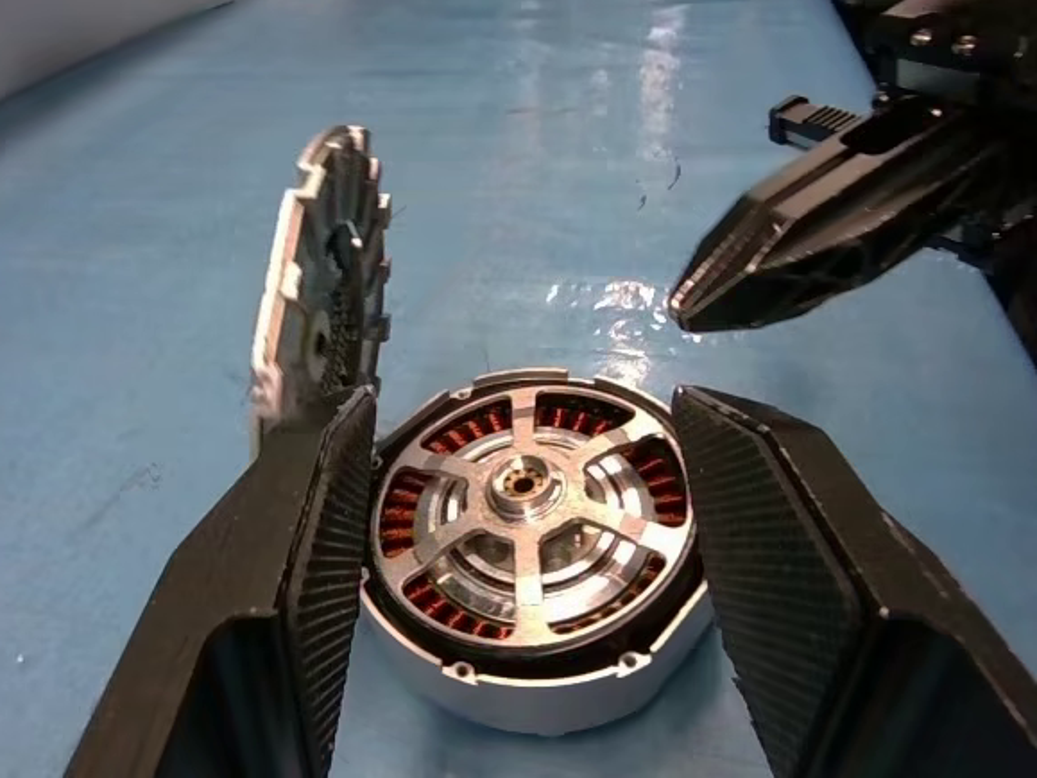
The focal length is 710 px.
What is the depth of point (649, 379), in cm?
25.3
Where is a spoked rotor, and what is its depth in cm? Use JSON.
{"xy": [523, 501], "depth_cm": 17.9}
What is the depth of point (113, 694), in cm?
5.8
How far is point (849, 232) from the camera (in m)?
0.155
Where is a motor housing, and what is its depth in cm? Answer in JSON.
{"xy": [520, 671], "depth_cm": 14.8}
